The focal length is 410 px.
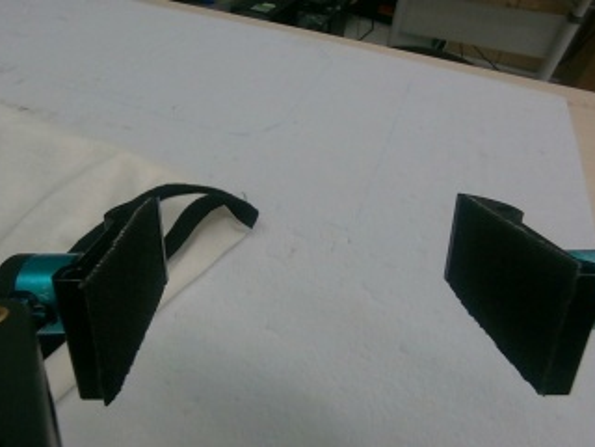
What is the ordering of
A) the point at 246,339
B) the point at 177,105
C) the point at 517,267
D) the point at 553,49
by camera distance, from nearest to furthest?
the point at 517,267
the point at 246,339
the point at 177,105
the point at 553,49

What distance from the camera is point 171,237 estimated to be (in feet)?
0.582

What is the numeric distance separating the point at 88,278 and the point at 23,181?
180 mm

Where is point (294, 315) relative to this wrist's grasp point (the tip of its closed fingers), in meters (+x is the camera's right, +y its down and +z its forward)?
(-0.001, 0.032, 0.055)

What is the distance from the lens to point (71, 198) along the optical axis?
0.654 feet

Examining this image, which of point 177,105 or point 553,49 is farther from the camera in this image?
point 553,49

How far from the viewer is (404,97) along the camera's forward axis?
0.328 metres

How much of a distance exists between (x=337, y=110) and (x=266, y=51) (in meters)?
0.119

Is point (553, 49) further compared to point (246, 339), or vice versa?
point (553, 49)

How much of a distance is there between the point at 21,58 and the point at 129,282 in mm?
339

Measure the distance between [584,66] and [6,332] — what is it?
2.108m

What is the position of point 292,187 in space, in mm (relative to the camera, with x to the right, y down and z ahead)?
(-3, -21, 230)

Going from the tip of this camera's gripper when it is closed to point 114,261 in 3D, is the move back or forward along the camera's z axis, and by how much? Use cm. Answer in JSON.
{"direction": "back", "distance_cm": 3.7}

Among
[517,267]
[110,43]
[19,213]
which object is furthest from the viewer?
[110,43]

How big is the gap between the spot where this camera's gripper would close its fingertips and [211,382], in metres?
0.067

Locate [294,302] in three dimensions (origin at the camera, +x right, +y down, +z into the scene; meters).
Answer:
(-0.001, 0.034, 0.173)

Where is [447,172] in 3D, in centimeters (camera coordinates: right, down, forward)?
(9.2, -3.2, 25.7)

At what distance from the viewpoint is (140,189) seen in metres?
0.211

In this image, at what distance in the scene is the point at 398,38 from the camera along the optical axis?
1.711 metres

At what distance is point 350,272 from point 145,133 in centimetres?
16.0

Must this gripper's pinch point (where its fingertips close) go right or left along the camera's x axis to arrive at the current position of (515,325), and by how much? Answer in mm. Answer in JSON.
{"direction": "right", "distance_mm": 42}

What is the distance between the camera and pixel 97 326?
0.068 m

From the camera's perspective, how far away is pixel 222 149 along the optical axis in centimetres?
24.9

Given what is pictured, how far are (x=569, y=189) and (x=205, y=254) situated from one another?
0.223 metres

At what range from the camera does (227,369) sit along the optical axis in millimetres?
147

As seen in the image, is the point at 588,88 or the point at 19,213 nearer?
the point at 19,213

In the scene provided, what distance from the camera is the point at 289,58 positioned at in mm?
365
